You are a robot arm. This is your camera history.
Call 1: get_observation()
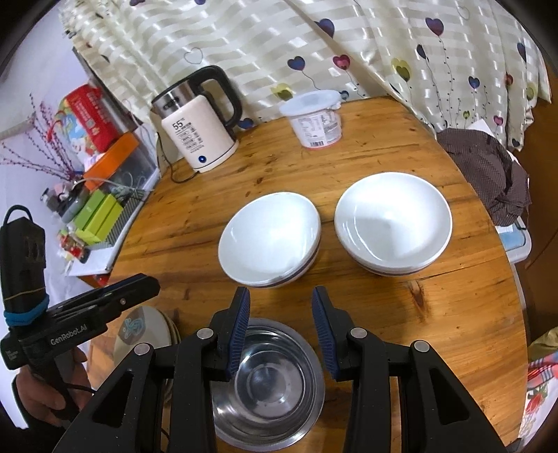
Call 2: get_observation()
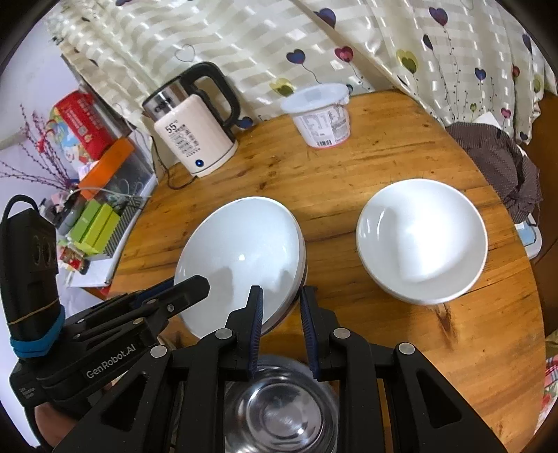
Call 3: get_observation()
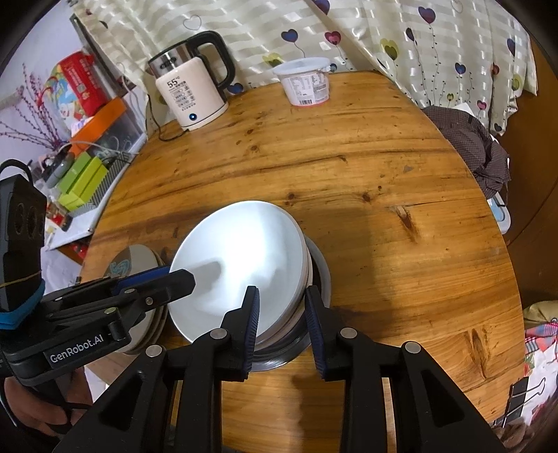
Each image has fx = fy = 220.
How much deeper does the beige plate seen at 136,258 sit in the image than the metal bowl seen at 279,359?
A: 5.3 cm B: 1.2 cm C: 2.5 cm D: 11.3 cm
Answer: D
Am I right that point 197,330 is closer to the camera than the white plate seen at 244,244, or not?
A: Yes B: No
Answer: A
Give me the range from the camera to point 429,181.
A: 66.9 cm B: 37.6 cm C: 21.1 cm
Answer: C
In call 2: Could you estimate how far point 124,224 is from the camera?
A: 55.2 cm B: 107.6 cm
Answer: A
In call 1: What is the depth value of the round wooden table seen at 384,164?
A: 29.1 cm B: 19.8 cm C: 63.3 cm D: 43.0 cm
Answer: A
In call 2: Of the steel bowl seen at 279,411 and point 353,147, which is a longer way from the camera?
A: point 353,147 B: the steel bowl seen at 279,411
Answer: A
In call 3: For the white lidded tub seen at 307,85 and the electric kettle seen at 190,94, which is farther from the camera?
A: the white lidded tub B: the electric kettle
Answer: B
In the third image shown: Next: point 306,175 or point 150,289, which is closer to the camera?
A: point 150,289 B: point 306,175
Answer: A
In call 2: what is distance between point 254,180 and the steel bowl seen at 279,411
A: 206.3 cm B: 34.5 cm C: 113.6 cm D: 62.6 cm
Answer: B
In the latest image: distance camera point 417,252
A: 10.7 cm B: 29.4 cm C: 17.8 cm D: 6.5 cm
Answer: C
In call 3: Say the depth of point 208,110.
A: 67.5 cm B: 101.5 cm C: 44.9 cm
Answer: C
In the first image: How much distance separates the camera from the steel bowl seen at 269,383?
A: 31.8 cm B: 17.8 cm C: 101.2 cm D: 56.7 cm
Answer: B
